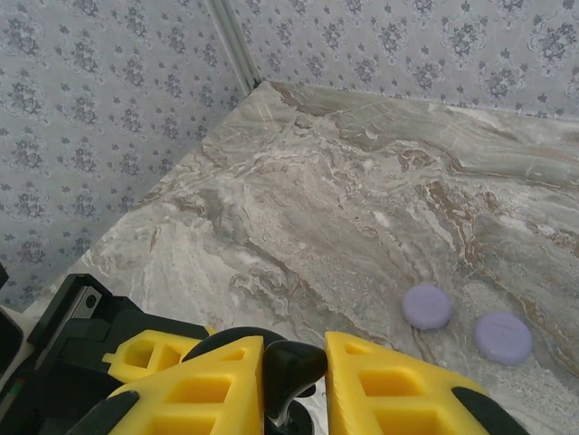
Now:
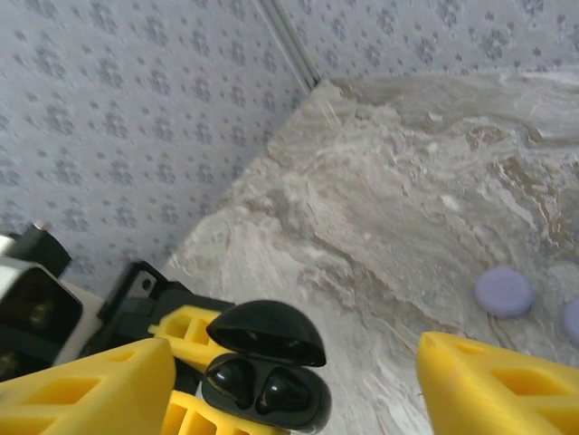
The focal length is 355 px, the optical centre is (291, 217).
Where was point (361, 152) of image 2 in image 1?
[299, 160]
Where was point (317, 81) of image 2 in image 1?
[257, 82]
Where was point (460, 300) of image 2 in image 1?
[388, 313]
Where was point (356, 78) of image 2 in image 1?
[297, 85]
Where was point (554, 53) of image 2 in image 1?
[473, 92]
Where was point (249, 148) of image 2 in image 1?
[181, 142]
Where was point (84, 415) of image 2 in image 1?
on the gripper
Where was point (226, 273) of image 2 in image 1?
[150, 275]
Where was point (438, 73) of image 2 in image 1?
[375, 94]
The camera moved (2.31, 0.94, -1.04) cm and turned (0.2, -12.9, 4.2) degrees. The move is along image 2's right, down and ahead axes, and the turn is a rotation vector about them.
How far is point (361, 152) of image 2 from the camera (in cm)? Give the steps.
Match in image 1: (299, 160)
Lens distortion: small
With the camera's turn undone = (299, 160) rotated by (-0.2, 12.9, -4.2) degrees = (376, 156)
Disparity in x = 376 - 361 = 15 px
Pixels from centre = 376 - 291 = 85 px
Depth = (focal length * move right - pixels from centre * move ahead) / disparity = (355 * 2.31 - 85 * (-1.04)) / 15 = (820.05 - (-88.4)) / 15 = 908.45 / 15 = 60.6 cm
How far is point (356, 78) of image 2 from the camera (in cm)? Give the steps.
Match in image 1: (297, 85)
Lens distortion: small
With the camera's turn undone = (297, 85) rotated by (-0.2, 12.9, -4.2) degrees = (368, 80)
Disparity in x = 368 - 356 = 12 px
Pixels from centre = 368 - 291 = 77 px
Depth = (focal length * move right - pixels from centre * move ahead) / disparity = (355 * 2.31 - 77 * (-1.04)) / 12 = (820.05 - (-80.08)) / 12 = 900.13 / 12 = 75.0 cm
